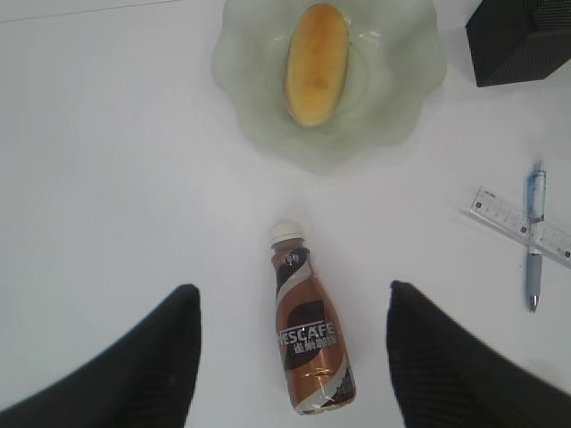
What depth would a depth sensor at the camera report for the coffee bottle?
It's 0.372 meters away.
What depth would a depth sensor at the camera report for the desk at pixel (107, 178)?
It's 0.456 meters away.
How long is the coffee bottle?
0.163 meters or so.
Could you tell me the width of the coffee bottle?
About 0.055 meters, judging by the image.
How far is the coffee bottle at pixel (308, 335) from the desk?
0.259 meters or so.
